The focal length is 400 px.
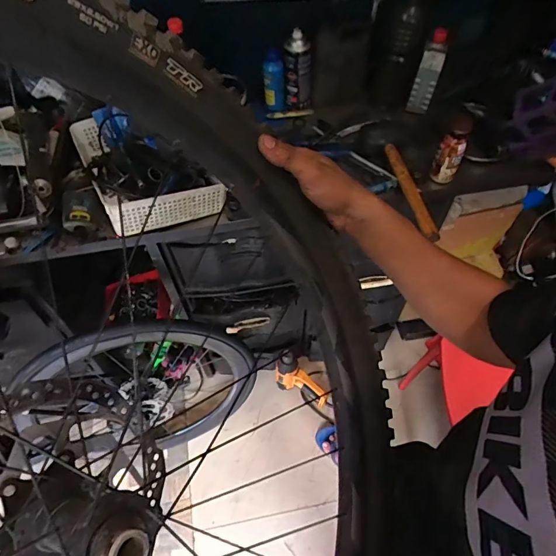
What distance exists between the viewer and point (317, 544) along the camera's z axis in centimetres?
123.2

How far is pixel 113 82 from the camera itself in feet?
1.012

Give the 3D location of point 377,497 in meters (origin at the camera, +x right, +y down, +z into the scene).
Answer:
(0.111, 0.245, 0.447)

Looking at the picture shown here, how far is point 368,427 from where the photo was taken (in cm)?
47.0

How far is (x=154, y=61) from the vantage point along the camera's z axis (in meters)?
0.316

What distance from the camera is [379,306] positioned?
4.159 ft

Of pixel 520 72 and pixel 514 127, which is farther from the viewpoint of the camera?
pixel 520 72

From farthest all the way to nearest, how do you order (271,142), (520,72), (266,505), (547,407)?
(266,505), (520,72), (271,142), (547,407)

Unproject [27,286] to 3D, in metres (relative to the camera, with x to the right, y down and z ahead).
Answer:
(-0.562, 0.019, 0.903)

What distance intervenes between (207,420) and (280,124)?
0.958m

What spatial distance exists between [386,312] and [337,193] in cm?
96.8

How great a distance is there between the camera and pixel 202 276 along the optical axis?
38.92 inches

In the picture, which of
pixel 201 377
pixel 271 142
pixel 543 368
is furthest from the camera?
pixel 201 377

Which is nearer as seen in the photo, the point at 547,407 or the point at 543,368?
the point at 547,407

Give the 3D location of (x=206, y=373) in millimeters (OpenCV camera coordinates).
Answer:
(-263, 351, 1479)

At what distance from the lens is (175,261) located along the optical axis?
0.925 meters

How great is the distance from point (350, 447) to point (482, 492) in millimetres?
185

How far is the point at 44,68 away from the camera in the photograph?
0.884 ft

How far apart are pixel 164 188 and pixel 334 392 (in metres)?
0.540

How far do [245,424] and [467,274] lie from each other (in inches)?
43.79

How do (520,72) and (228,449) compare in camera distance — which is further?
(228,449)

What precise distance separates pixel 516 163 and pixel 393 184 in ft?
0.937

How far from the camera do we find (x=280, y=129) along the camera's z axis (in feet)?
3.321
